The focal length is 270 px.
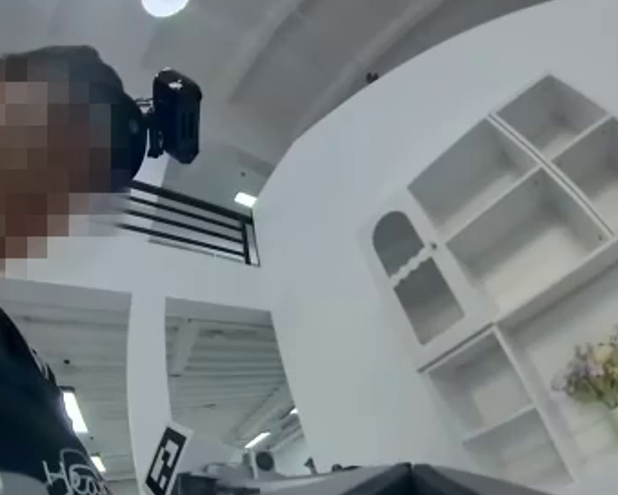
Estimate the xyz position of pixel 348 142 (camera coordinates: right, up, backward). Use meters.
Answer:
(0.238, 0.732, -1.963)

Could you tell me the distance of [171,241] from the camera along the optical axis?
2.45 m

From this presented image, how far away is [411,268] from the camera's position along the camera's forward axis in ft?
2.91

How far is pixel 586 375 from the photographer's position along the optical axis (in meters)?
0.39

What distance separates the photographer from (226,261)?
231.8cm

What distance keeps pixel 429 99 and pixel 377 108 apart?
0.44 metres

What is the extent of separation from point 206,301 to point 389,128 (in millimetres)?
1604

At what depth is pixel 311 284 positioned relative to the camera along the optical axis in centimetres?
179.0

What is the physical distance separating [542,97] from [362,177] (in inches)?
41.80

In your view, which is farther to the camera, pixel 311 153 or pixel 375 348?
pixel 311 153

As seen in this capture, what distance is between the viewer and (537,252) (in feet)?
2.45

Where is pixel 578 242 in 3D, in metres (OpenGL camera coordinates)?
(0.861, 0.080, -0.633)

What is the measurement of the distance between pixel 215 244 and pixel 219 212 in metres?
0.41

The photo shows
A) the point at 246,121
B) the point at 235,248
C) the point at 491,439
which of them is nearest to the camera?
the point at 491,439

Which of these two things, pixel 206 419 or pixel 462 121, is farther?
pixel 206 419

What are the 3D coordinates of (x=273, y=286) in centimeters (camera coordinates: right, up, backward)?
(-27.8, -29.2, -220.6)

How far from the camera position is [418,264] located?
0.87m

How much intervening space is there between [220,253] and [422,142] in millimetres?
1944

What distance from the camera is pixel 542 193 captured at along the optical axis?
0.71m

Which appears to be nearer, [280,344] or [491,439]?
[491,439]

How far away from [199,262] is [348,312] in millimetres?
1265

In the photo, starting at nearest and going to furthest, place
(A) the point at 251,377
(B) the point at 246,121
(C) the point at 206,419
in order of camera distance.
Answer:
(A) the point at 251,377 < (C) the point at 206,419 < (B) the point at 246,121

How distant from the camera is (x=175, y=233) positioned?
8.344ft
